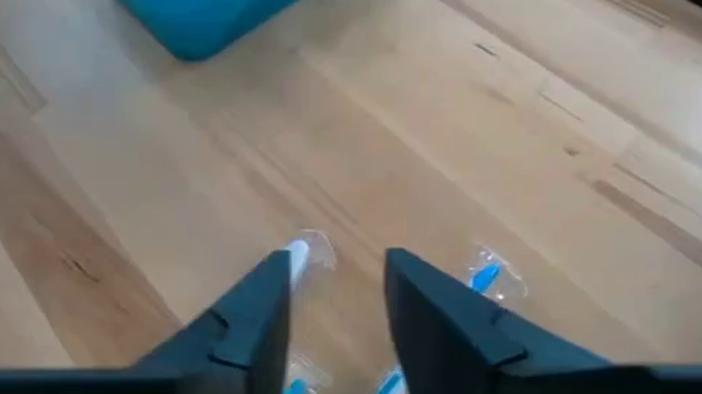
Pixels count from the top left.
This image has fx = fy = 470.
the teal bin at (199, 2) forward separation from the fingertips along the tool axis ... 154 mm
the teal bin at (199, 2) left-right relation to gripper ... left
